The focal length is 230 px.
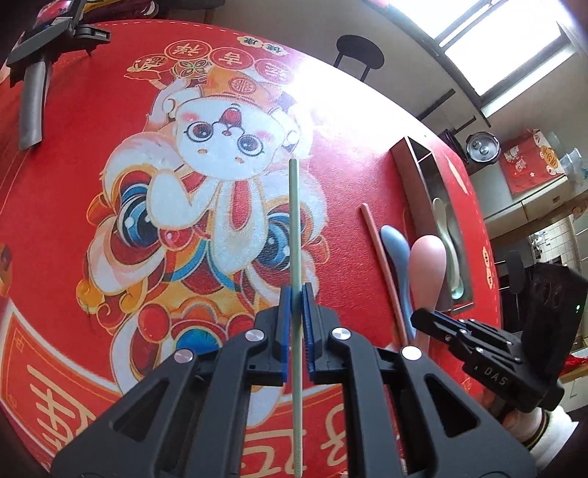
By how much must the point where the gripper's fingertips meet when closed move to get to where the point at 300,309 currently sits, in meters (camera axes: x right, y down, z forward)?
(0.004, 0.005, -0.010)

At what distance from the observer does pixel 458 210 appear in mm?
418

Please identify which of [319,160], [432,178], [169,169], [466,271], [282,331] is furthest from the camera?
[432,178]

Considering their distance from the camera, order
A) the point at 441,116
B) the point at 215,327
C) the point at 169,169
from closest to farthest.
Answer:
the point at 215,327
the point at 169,169
the point at 441,116

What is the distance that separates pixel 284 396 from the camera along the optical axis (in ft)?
0.477

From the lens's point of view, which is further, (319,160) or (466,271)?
(466,271)

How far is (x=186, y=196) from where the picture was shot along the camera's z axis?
0.166m

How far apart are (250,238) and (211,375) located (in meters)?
0.125

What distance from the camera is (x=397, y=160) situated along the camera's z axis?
1.067 feet

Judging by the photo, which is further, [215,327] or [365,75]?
[365,75]

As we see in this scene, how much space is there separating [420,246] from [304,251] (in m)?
0.105

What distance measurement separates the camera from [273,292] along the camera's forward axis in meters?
0.174

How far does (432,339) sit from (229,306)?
10.38 inches

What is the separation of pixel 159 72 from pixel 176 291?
0.871 feet

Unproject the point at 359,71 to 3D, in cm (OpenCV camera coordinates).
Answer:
(35.9, -89.9, 95.8)

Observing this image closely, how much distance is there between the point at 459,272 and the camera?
11.07 inches

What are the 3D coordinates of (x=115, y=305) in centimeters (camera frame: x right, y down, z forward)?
(-12.4, 4.8, 11.6)

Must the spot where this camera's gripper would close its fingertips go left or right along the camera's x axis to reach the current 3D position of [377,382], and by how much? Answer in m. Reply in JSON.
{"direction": "right", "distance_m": 0.026}

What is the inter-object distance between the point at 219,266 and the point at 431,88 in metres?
1.534

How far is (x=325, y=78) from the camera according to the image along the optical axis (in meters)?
0.345

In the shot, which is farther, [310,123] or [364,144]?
[364,144]

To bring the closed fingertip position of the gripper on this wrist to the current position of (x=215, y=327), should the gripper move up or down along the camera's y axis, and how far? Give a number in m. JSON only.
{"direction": "down", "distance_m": 0.030}

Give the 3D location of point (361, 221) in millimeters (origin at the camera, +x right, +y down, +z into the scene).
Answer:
(76, -16, 244)

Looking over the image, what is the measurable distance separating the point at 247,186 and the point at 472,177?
2095mm

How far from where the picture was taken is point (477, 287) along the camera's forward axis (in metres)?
0.360

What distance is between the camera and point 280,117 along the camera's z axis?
0.810 ft

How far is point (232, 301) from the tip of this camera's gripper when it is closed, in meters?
0.053
